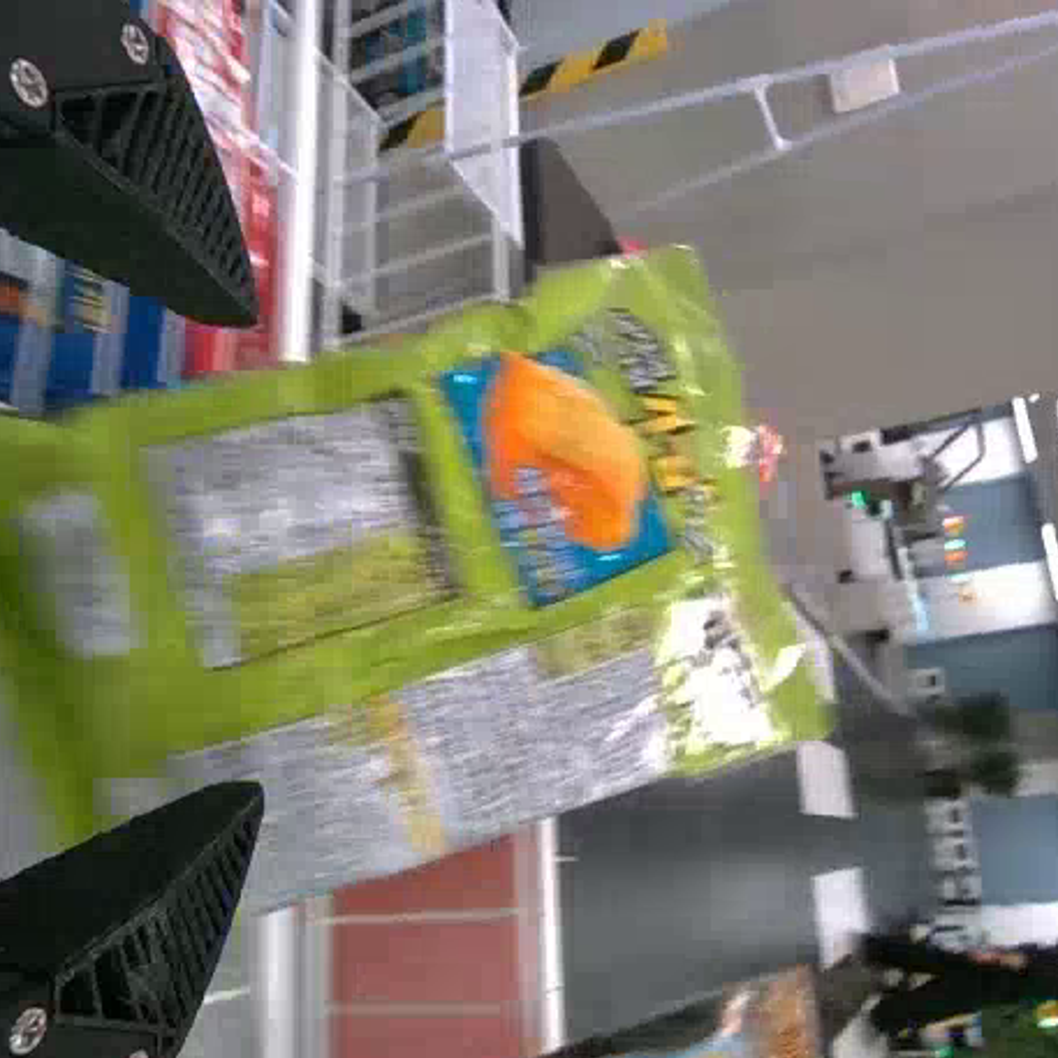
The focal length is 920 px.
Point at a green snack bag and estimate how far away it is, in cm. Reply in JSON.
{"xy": [438, 584], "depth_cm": 21.3}
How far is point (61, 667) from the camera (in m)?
0.210
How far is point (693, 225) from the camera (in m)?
1.761
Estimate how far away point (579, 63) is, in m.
2.005
